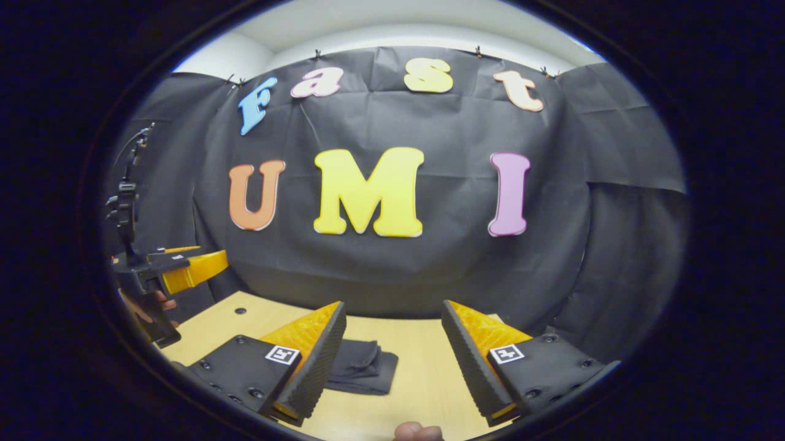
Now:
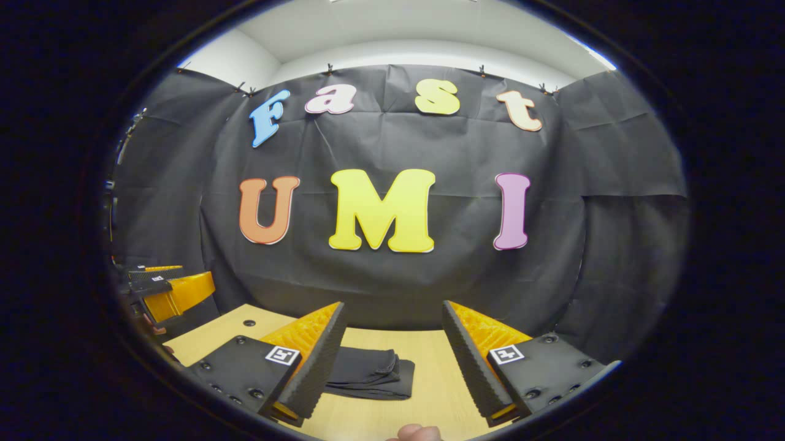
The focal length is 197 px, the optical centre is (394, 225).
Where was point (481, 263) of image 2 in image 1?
[475, 249]
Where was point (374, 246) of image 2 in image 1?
[359, 230]
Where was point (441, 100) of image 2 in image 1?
[433, 78]
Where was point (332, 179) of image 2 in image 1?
[316, 160]
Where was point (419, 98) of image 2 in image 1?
[409, 77]
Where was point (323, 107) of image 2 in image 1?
[309, 90]
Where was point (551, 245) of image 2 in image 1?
[551, 233]
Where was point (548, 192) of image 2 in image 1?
[550, 176]
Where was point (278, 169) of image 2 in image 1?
[265, 155]
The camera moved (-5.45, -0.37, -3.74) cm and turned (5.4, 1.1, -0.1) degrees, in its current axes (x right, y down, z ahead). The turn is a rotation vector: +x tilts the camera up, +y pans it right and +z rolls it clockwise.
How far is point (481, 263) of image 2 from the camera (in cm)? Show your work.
Match in image 1: (475, 249)
Lens distortion: too large to triangulate
Estimated depth ≈ 61.4 cm
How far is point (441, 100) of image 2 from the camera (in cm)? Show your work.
Match in image 1: (433, 78)
Lens distortion: too large to triangulate
Estimated depth ≈ 63.3 cm
